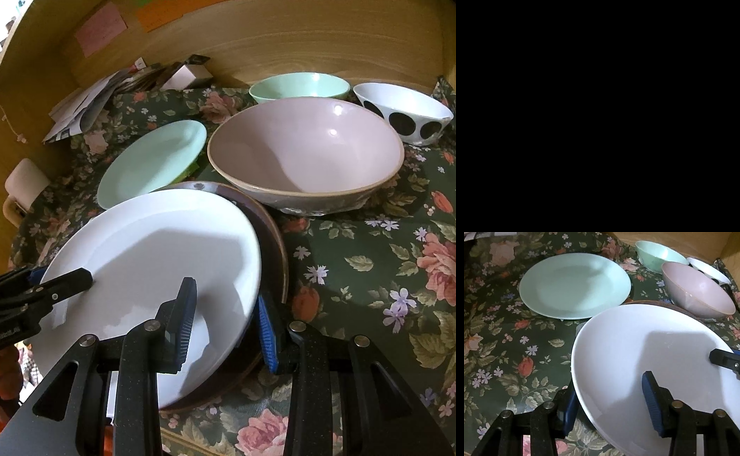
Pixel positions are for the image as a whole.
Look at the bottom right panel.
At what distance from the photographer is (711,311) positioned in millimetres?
169

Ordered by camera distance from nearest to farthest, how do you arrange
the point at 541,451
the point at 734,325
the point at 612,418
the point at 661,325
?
1. the point at 541,451
2. the point at 612,418
3. the point at 661,325
4. the point at 734,325

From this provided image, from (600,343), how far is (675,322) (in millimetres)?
110

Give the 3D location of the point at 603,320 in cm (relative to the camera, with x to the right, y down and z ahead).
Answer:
(0.2, -2.4, 15.5)

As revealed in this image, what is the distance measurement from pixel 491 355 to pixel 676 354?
22.0cm

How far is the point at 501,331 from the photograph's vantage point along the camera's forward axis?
0.168 meters

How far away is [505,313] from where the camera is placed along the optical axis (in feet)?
0.604

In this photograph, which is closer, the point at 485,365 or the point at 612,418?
the point at 612,418

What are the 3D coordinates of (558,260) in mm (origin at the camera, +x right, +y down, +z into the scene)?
(-89, -165, 259)

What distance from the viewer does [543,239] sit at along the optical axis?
207mm

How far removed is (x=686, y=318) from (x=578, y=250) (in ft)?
0.787

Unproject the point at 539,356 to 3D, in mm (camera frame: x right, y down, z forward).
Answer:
(-70, 14, 157)

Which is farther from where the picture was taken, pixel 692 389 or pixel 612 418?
pixel 692 389

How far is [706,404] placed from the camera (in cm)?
11.8

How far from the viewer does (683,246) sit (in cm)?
34.6

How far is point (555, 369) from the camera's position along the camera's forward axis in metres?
0.150

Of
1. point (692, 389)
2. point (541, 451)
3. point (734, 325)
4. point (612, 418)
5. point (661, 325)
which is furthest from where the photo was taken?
point (734, 325)

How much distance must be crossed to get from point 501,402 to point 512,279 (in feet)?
0.720

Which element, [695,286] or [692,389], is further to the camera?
[695,286]

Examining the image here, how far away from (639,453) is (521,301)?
0.794 ft

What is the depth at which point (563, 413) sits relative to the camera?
0.076 m

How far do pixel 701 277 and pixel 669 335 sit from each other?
7.97 inches

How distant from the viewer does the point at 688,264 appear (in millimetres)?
285
